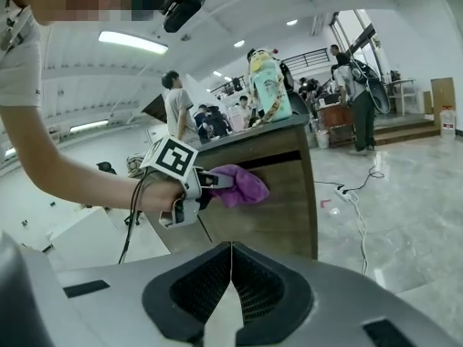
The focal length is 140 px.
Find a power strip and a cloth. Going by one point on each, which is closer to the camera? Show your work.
Power strip: pixel (348, 198), depth ≈ 92.0 cm
Cloth: pixel (239, 185), depth ≈ 32.4 cm
Compare the depths: 32.4 < 92.0
Answer: cloth
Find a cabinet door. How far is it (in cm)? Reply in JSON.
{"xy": [280, 198], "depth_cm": 33.3}
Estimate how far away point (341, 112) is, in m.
1.879
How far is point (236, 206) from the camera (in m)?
0.399
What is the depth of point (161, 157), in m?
0.209
